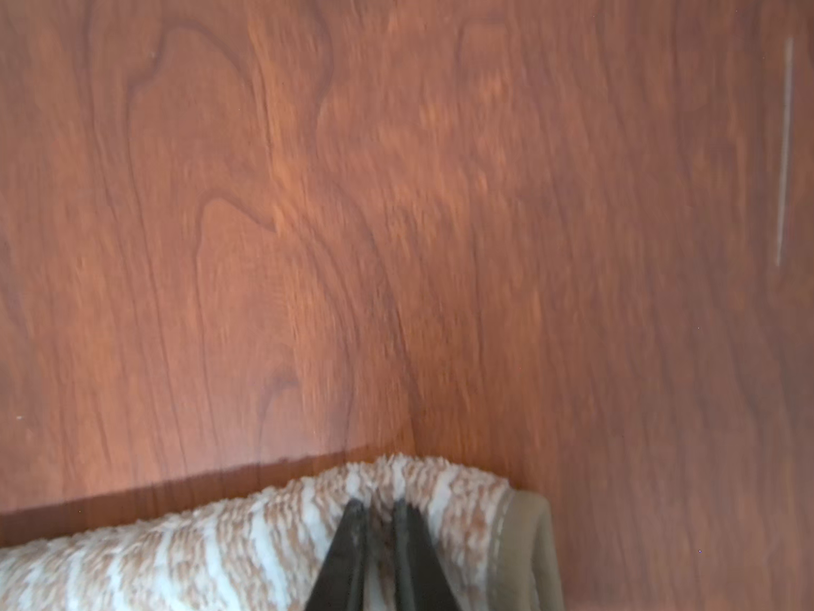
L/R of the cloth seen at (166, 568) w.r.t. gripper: left
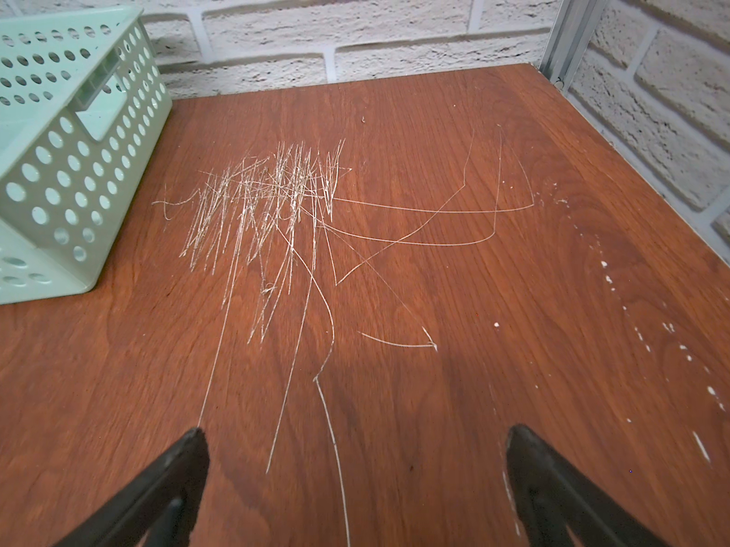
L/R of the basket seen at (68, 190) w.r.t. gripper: left
